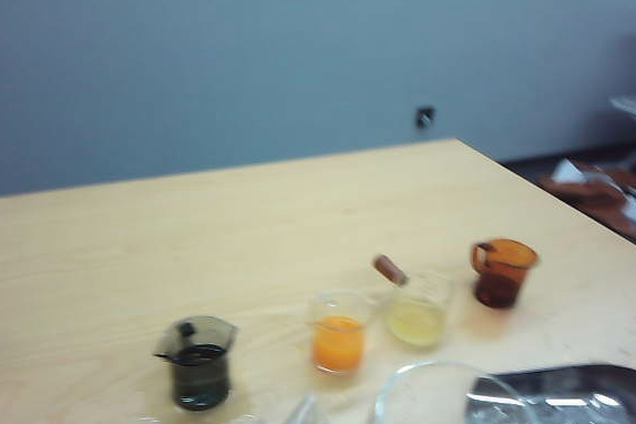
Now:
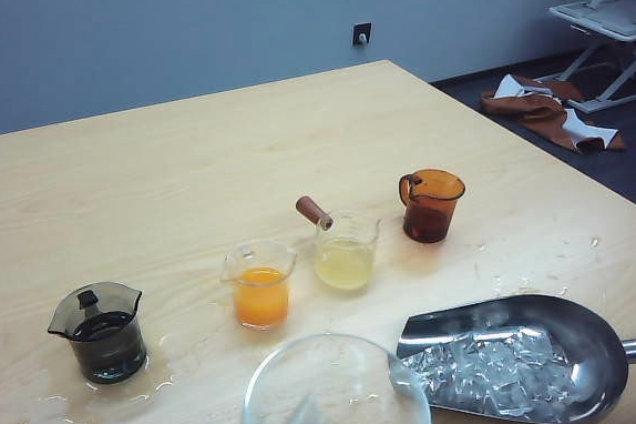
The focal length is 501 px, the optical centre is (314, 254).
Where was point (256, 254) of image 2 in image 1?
[337, 303]
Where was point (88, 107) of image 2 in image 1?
[168, 167]
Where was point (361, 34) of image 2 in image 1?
[424, 116]
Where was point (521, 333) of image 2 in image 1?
[595, 401]
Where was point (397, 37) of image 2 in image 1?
[457, 119]
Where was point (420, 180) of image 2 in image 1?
[493, 248]
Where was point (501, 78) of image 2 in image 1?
[560, 163]
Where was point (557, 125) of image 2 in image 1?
[619, 212]
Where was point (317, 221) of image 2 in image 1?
[393, 278]
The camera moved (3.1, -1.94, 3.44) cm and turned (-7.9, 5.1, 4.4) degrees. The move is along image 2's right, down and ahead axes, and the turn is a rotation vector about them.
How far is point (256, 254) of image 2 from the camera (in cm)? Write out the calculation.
Same point in image 1: (337, 303)
Lens distortion: small
With the camera's turn undone = (337, 303) rotated by (7.9, -5.1, -4.4) degrees = (293, 234)
Shift in x = 293 - 256 = 37 px
Pixels from centre = 293 - 314 = -21 px
Depth = (focal length * move right - pixels from centre * move ahead) / shift = (501 * 3.1 - (-21) * 3.44) / 37 = (1553.1 - (-72.24)) / 37 = 1625.34 / 37 = 43.9 cm
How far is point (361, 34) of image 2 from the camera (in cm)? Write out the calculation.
Same point in image 1: (424, 116)
Lens distortion: small
With the camera's turn undone = (424, 116) rotated by (7.9, -5.1, -4.4) degrees = (368, 34)
Shift in x = 368 - 361 = 7 px, too small to triangulate
Estimated depth ~ 218.4 cm
